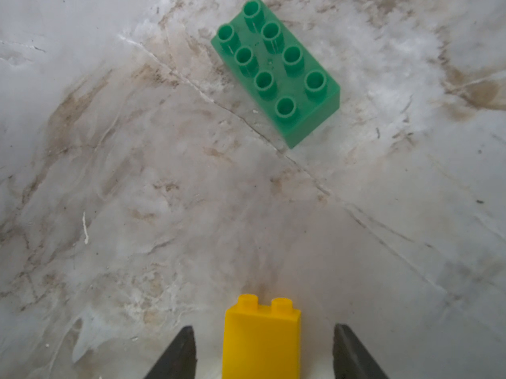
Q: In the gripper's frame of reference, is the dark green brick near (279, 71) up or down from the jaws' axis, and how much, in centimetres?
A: 7.7 centimetres up
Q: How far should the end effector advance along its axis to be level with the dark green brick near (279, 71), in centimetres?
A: 7.1 centimetres
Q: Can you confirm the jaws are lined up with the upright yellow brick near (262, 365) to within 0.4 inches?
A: no
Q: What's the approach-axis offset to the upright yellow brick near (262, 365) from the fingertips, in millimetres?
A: 6 millimetres
